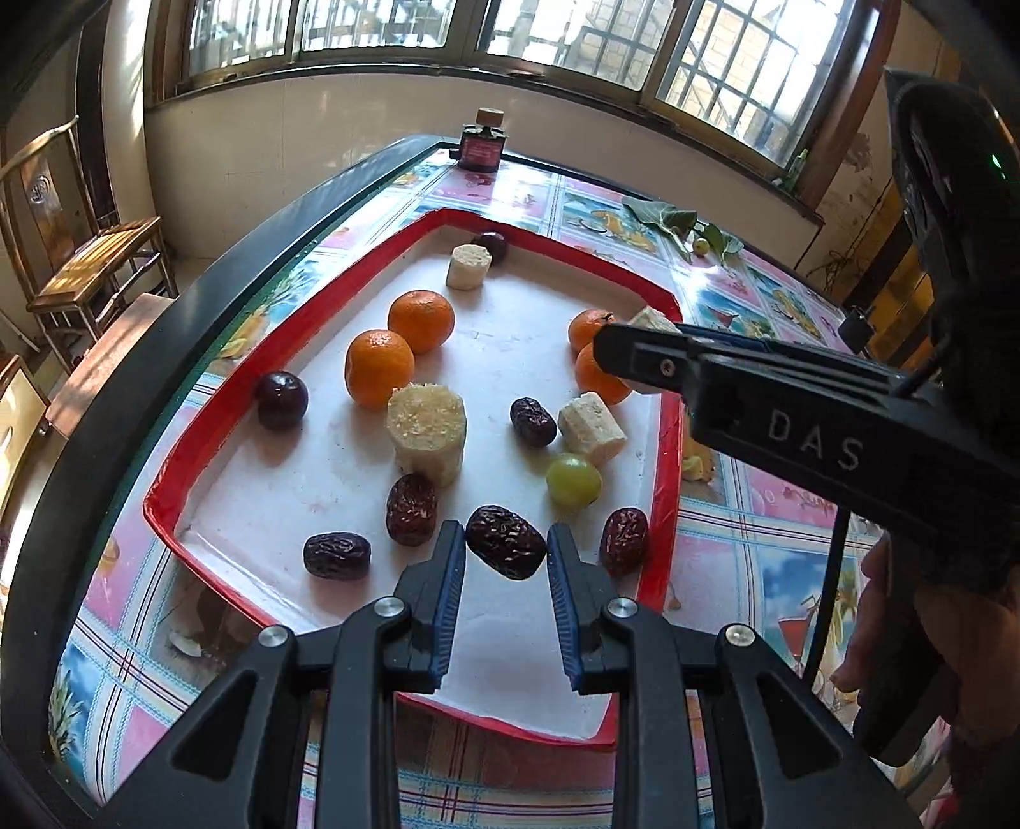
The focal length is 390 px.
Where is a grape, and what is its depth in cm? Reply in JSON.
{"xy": [572, 479], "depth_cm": 15.9}
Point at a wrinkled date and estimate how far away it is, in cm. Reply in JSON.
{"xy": [497, 534], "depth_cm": 11.4}
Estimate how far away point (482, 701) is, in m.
0.12
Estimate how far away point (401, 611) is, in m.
0.07
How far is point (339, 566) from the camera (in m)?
0.12
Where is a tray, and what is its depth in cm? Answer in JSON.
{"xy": [235, 499], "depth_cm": 13.7}
